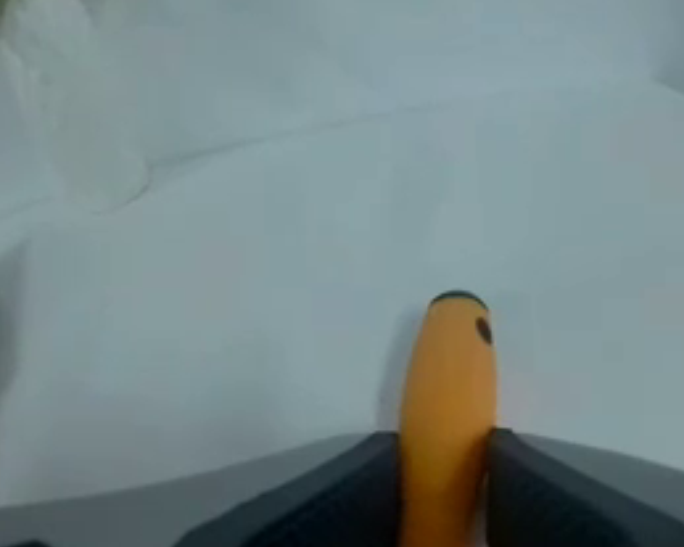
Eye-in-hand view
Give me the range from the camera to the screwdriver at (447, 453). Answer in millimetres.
That's 101 mm.
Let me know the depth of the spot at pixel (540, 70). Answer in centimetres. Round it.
I'd say 30 cm.
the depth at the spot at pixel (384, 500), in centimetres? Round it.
Its depth is about 10 cm.
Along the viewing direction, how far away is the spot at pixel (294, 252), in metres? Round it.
I'd say 0.21 m.
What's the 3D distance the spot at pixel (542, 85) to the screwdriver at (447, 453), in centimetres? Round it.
34 cm
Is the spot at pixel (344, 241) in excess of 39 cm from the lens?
nope
